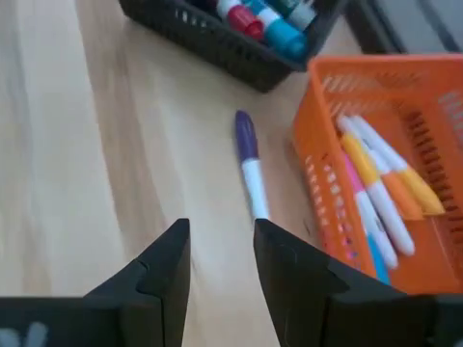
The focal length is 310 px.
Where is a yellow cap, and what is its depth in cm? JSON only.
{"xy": [366, 167], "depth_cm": 20.9}
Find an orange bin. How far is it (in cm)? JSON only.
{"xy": [419, 95], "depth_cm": 21.9}
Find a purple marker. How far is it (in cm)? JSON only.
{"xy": [245, 131], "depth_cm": 21.5}
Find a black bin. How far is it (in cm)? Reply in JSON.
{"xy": [173, 17], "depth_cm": 21.0}
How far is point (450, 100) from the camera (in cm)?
20.6
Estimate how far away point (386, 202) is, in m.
0.204
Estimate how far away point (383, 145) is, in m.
0.218
